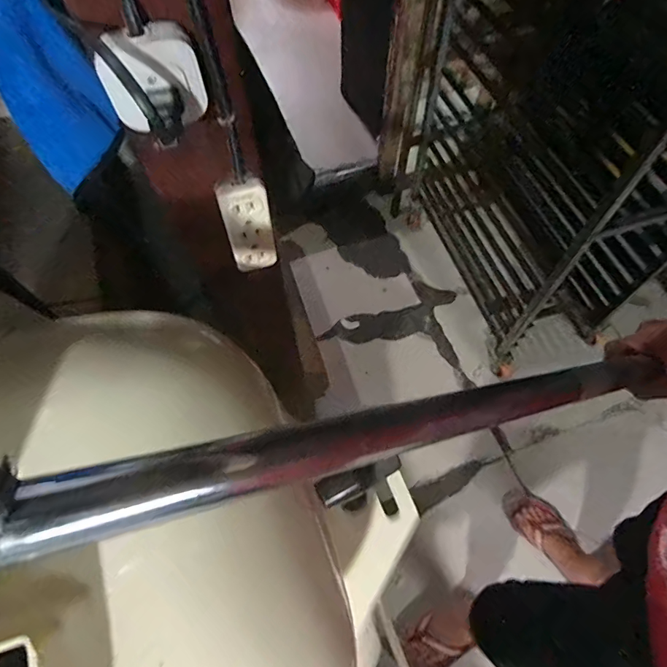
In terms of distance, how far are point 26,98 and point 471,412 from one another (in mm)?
381

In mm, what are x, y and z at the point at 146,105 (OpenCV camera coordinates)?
(-101, -123, 233)

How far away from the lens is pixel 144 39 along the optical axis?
249 mm

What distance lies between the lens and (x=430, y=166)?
1.501 metres

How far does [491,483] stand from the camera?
51.67 inches

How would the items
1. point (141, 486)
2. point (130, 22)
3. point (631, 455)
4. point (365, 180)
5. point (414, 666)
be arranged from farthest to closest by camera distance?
point (365, 180) → point (631, 455) → point (414, 666) → point (130, 22) → point (141, 486)

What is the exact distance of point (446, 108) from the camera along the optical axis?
131.3cm

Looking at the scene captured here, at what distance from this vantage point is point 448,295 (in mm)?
1586

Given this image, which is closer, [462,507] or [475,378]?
[462,507]

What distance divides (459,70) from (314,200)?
65.0 cm

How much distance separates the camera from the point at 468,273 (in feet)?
4.815

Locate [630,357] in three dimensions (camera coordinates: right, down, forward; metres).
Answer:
(0.296, 0.024, 0.432)

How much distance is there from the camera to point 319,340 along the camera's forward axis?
4.906 feet

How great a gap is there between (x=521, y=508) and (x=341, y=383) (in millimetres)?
634

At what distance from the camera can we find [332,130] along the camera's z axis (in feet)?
6.632

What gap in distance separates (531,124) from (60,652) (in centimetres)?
139.1

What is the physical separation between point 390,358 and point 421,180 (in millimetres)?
652

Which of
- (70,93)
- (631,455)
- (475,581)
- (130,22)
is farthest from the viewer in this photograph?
(631,455)

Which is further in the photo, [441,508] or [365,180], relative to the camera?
[365,180]

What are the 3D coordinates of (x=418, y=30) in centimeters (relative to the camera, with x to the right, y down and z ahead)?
(24.0, -85.7, 122.6)

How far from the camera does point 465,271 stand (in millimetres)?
1477

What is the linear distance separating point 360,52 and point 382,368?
1230 millimetres
